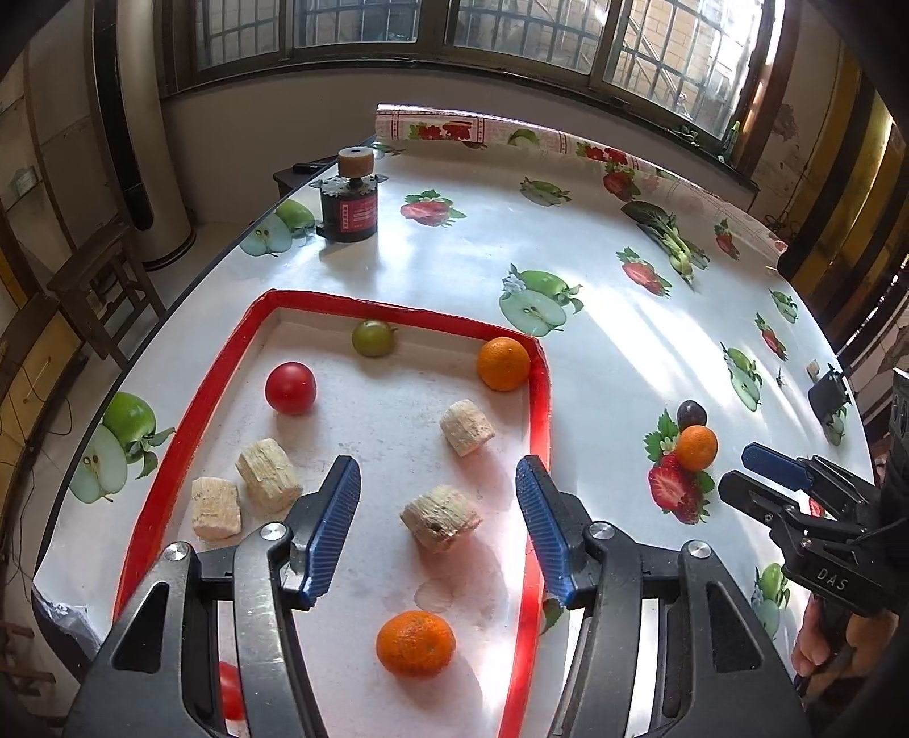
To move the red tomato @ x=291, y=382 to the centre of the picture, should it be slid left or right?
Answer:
right
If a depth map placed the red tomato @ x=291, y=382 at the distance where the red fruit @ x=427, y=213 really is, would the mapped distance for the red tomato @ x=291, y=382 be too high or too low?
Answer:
too high
